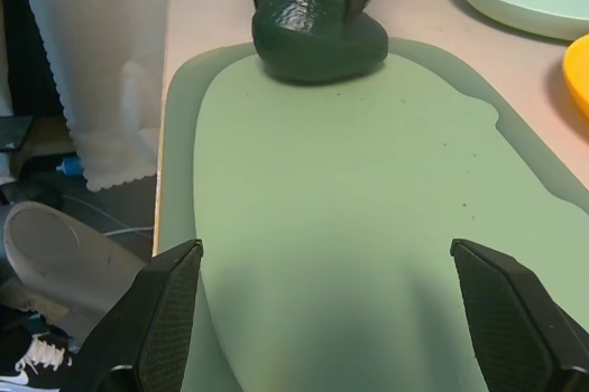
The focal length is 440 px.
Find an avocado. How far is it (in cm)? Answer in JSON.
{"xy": [304, 42], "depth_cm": 27.1}
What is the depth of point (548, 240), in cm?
21.4
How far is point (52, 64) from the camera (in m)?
1.098
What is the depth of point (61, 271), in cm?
42.2
